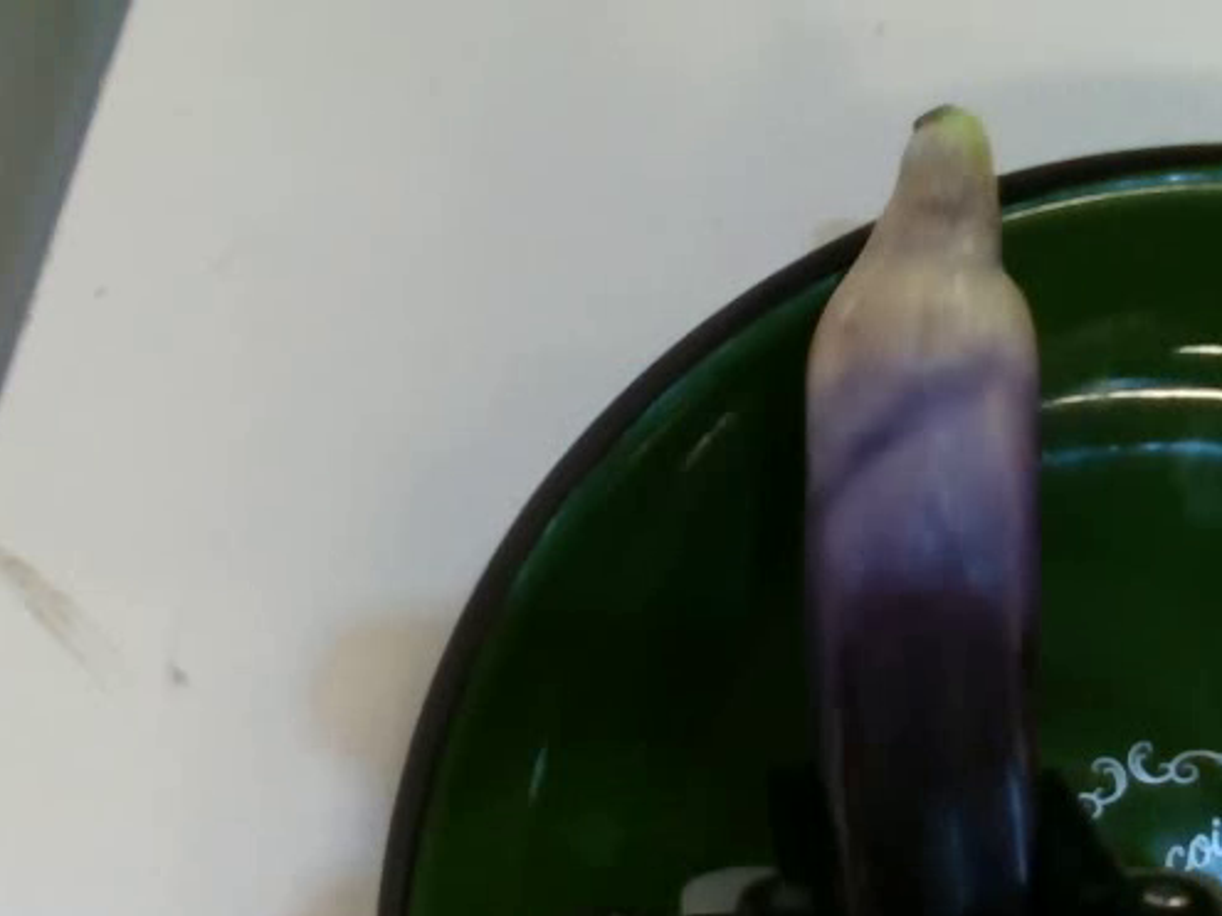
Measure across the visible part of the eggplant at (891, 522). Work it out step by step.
Actual span ≈ 2.4 cm
Opposite edges: (806, 521), (1036, 524)
Span in the image = √((1036 − 806)² + (524 − 521)²) = 230 px
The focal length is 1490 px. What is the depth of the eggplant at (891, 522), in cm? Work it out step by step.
Depth = focal length × actual span ÷ span in the image = 1490 × 2.4 ÷ 230 = 15.5 cm
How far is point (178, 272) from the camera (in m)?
0.259
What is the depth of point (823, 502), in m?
0.164
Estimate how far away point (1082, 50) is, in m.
0.242
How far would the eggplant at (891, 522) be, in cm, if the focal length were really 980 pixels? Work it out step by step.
Depth = focal length × actual span ÷ span in the image = 980 × 2.4 ÷ 230 = 10.2 cm
